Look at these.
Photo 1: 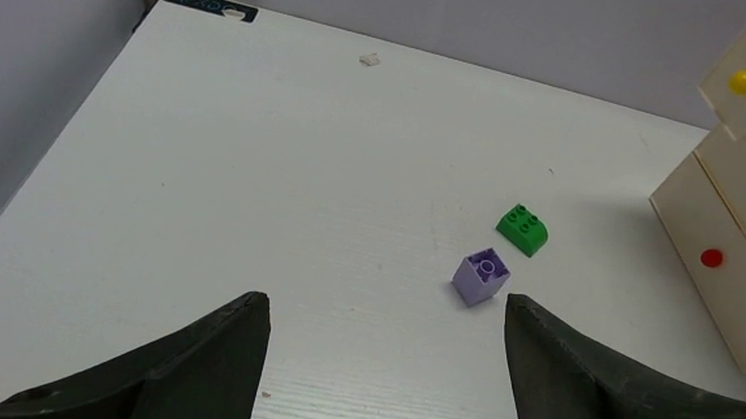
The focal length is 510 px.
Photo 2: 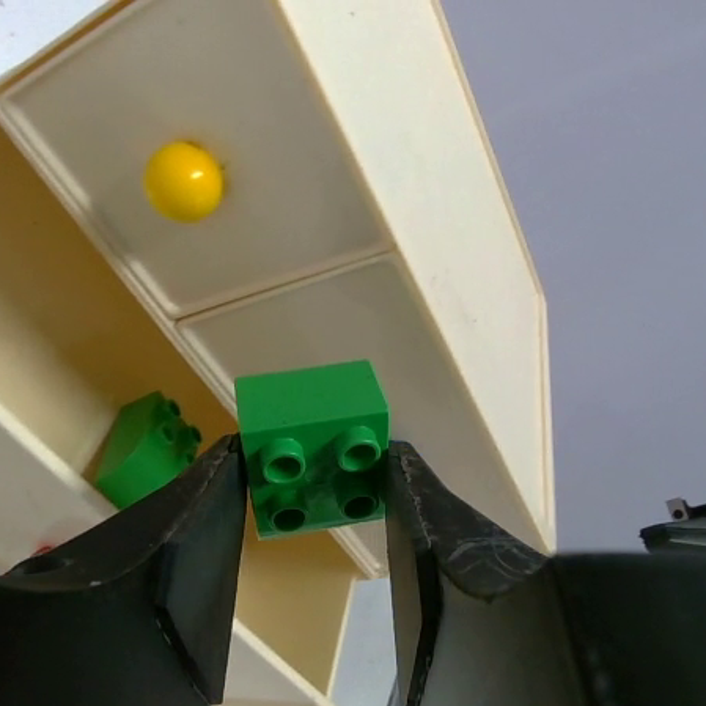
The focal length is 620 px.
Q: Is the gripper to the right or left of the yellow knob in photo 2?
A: right
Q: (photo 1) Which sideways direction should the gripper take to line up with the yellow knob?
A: right
